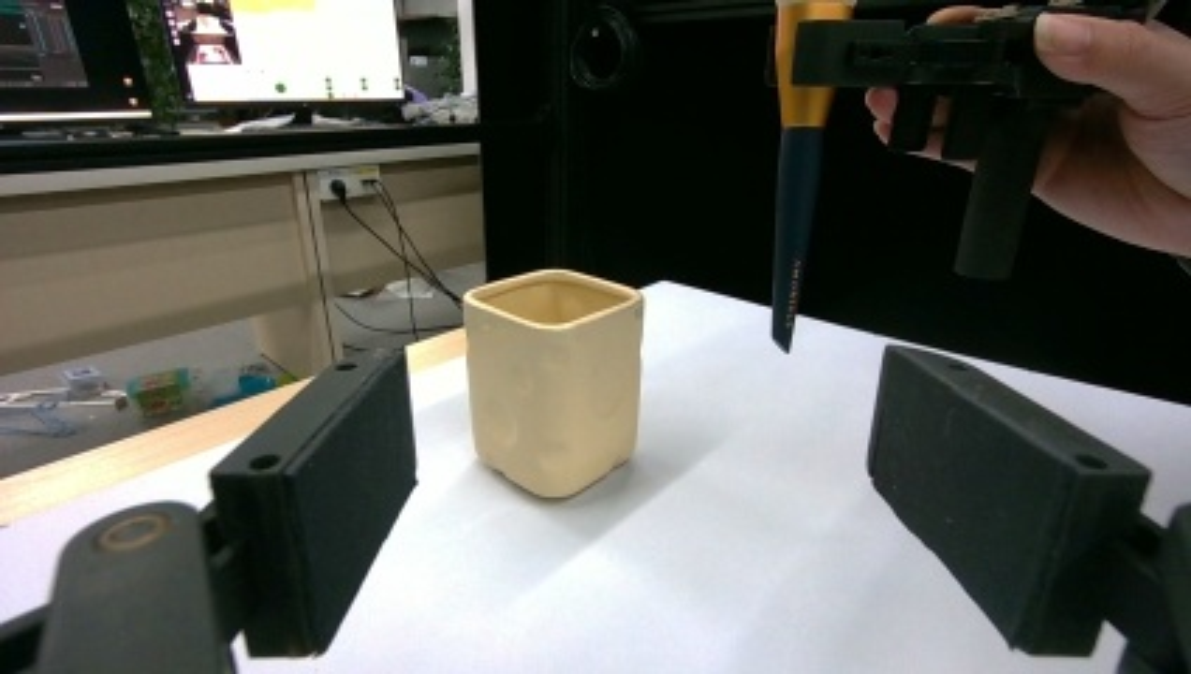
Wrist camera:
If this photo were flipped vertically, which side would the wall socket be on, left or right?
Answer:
left
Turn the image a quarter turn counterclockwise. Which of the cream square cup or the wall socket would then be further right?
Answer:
the cream square cup
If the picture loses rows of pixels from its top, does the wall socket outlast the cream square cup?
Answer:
no
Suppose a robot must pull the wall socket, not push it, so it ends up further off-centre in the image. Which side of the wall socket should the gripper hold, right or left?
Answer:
left
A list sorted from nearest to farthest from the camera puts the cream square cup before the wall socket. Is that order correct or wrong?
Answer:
correct
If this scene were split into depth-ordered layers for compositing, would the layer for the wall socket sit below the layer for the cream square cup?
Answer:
yes
